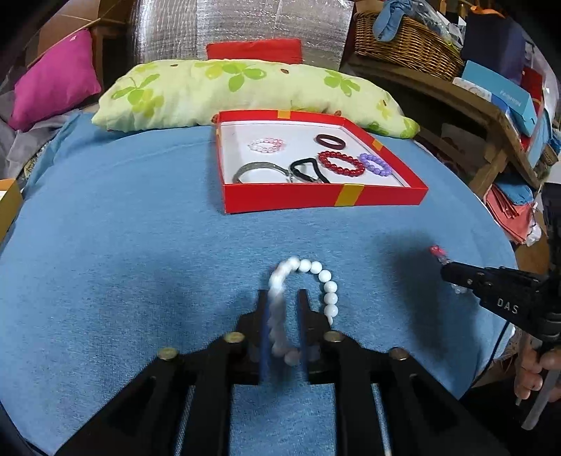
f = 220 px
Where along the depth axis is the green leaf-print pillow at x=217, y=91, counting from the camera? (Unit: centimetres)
32.1 cm from the camera.

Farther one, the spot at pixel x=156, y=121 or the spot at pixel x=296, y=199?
The spot at pixel x=156, y=121, I'd say.

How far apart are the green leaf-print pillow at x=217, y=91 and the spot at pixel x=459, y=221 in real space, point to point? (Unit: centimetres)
I'd say 48.1 cm.

